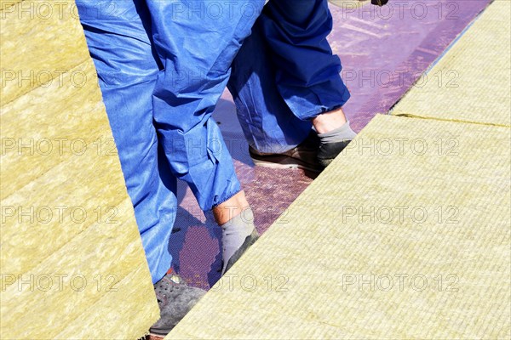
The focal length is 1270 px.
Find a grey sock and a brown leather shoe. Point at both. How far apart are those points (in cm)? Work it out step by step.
Grey sock: at (236, 234), depth ≈ 308.4 cm
Brown leather shoe: at (291, 156), depth ≈ 355.0 cm
Difference in the image plane ≈ 24.2 cm
Depth difference = 355.0 - 308.4 = 46.6 cm
Total distance = √(difference in the image plane² + depth difference²) = √(24.2² + 46.6²) = 52.5 cm
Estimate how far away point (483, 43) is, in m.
3.40
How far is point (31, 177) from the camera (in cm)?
239.6
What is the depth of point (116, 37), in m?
2.85
